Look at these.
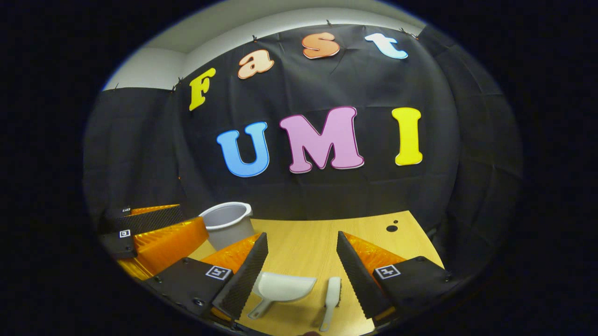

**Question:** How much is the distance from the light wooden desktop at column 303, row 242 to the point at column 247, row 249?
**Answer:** 44 cm

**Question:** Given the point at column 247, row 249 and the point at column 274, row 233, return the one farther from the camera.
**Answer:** The point at column 274, row 233

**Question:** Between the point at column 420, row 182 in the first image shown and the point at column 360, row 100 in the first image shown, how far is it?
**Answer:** 47 cm

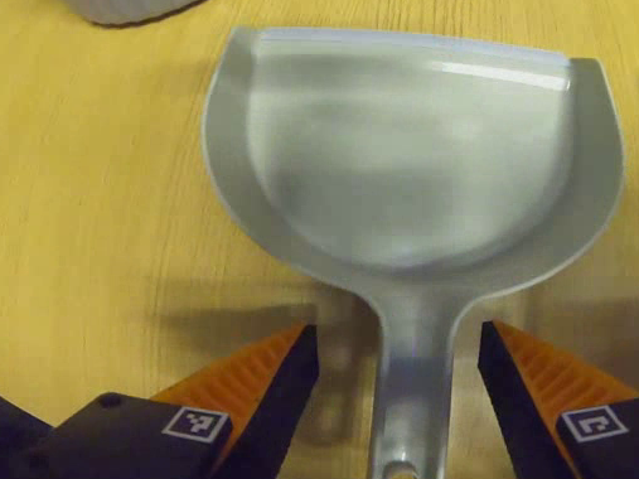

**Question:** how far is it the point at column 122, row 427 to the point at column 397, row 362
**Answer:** 9 cm

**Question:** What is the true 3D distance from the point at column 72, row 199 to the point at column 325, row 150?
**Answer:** 17 cm

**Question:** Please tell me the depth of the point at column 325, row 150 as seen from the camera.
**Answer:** 20 cm

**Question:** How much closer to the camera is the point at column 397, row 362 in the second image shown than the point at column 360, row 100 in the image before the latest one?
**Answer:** 34 cm

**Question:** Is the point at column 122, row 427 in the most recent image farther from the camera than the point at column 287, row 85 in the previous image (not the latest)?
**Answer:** No

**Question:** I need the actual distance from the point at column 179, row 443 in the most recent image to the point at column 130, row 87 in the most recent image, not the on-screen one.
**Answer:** 24 cm

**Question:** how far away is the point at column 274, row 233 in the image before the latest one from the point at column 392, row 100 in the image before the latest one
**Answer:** 77 cm

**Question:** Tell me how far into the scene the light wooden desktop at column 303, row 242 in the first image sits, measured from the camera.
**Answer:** 48 cm

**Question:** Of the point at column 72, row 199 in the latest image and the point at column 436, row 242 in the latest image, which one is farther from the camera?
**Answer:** The point at column 72, row 199 in the latest image

